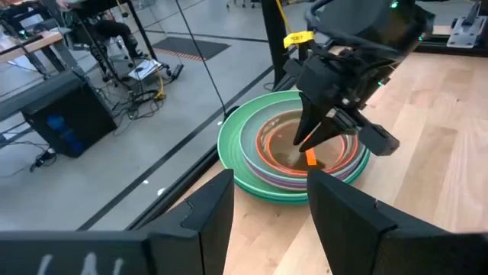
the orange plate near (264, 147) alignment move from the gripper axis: right by 1.9 centimeters, down by 9.4 centimeters
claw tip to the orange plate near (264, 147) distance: 29.7 centimeters
